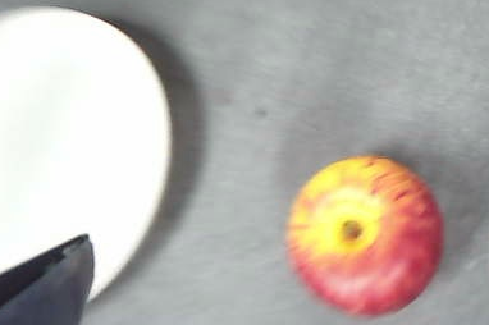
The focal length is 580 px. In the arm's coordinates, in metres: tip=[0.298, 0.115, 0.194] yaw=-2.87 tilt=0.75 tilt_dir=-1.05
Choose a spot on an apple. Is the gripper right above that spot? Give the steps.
Apple: at (365, 233)
Spot straight below the gripper: (368, 297)
Error right in the picture ≈ 0.000 m
Error up in the picture ≈ 0.027 m
Picture right, in the arm's axes = (cos(yaw), sin(yaw)) = (cos(-2.87), sin(-2.87)) = (-0.963, -0.268)
Picture up, in the arm's axes = (-sin(yaw), cos(yaw)) = (0.268, -0.963)
Move = error right * picture right + error up * picture up = 0.000 * (-0.963, -0.268) + 0.027 * (0.268, -0.963) = (0.007, -0.026) m
Target = tip + move = (0.298, 0.115) + (0.007, -0.026) = (0.305, 0.089) m
Distance to move = sqrt(0.007^2 + (-0.026)^2) = 0.027 m
Lined up (within 0.02 m)? 0.027 >= 0.02, so no
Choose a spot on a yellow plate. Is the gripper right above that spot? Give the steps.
Yellow plate: at (21, 146)
Spot straight below the gripper: (368, 297)
Error right in the picture ≈ -0.228 m
Error up in the picture ≈ 0.102 m
Picture right, in the arm's axes = (cos(yaw), sin(yaw)) = (cos(-2.87), sin(-2.87)) = (-0.963, -0.268)
Picture up, in the arm's axes = (-sin(yaw), cos(yaw)) = (0.268, -0.963)
Move = error right * picture right + error up * picture up = -0.228 * (-0.963, -0.268) + 0.102 * (0.268, -0.963) = (0.247, -0.037) m
Target = tip + move = (0.298, 0.115) + (0.247, -0.037) = (0.545, 0.078) m
Distance to move = sqrt(0.247^2 + (-0.037)^2) = 0.250 m
Lined up (within 0.02 m)? 0.250 >= 0.02, so no
